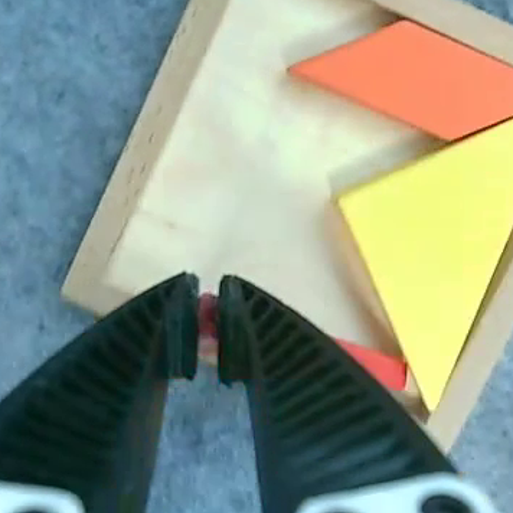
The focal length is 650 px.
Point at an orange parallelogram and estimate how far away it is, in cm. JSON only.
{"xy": [425, 78], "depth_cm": 18.7}
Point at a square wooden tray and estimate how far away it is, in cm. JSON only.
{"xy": [156, 121], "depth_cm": 18.9}
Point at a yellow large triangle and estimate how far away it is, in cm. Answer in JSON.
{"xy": [454, 224], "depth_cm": 19.1}
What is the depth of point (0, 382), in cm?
19.7
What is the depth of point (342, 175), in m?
0.193
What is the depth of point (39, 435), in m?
0.085
